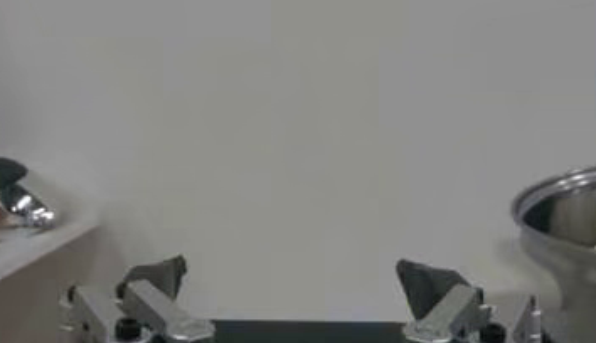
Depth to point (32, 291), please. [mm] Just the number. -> 797
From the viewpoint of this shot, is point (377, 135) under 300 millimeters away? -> No.
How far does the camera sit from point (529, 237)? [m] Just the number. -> 0.331
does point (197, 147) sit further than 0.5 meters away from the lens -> Yes.
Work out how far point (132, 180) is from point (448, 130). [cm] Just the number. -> 42.1
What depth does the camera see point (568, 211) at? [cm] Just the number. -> 42.5
